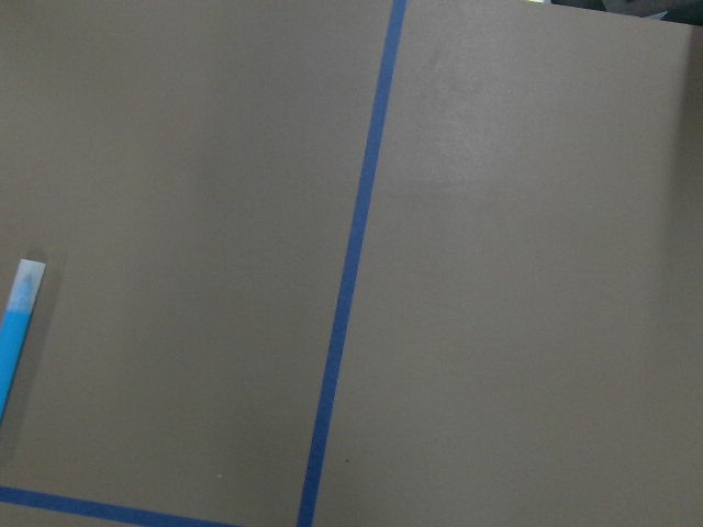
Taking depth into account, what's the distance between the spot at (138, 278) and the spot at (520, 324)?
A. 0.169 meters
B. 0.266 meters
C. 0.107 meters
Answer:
B. 0.266 meters
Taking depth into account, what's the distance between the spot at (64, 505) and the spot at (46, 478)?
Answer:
0.022 meters
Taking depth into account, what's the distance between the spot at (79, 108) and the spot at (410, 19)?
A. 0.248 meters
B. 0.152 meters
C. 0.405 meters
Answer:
A. 0.248 meters
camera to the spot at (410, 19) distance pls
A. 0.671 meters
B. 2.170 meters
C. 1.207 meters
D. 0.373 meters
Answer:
D. 0.373 meters
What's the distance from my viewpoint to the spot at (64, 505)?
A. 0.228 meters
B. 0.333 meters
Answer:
B. 0.333 meters
